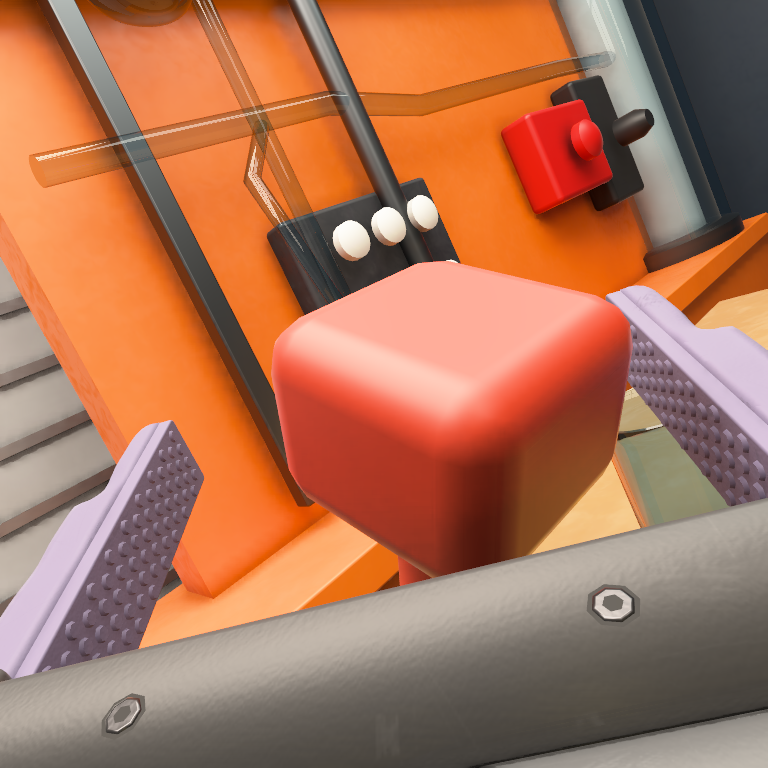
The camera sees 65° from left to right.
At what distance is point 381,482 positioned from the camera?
0.083 meters

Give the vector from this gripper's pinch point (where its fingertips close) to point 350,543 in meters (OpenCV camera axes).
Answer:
(-0.051, 0.235, 0.740)

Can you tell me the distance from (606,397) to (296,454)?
4.8 centimetres

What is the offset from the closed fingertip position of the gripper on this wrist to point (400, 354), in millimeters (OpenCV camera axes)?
(1, -6, -73)

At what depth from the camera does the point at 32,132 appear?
2.902ft

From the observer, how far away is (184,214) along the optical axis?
1.007m

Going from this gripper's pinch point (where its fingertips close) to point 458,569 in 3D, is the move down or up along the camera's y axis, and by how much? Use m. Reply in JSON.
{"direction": "down", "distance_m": 0.023}

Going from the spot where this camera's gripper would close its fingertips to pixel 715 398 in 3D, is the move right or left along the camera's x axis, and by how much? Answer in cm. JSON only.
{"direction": "right", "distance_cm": 5.2}

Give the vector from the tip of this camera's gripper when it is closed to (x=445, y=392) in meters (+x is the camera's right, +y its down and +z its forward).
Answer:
(0.006, -0.001, -0.080)

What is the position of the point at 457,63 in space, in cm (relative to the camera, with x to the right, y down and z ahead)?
(18.6, -81.1, 151.7)

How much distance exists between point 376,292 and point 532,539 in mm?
45

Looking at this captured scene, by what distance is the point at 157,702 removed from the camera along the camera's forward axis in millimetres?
62

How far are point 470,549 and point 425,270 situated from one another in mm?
50

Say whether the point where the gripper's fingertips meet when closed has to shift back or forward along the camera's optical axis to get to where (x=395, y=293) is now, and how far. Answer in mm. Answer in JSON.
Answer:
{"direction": "back", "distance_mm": 56}

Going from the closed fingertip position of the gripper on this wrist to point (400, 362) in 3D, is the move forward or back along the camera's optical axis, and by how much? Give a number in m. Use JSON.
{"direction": "back", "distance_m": 0.074}

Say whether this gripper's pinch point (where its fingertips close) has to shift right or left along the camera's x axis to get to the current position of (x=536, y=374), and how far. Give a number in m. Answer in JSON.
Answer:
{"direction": "right", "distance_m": 0.018}

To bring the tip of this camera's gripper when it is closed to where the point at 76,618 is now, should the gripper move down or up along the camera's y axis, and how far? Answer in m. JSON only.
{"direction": "down", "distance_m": 0.038}

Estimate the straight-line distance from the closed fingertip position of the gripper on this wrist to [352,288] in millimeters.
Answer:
985

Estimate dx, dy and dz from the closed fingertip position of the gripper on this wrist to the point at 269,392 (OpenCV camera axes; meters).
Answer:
(-0.187, 0.012, 0.817)

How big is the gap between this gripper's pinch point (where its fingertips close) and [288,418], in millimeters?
62
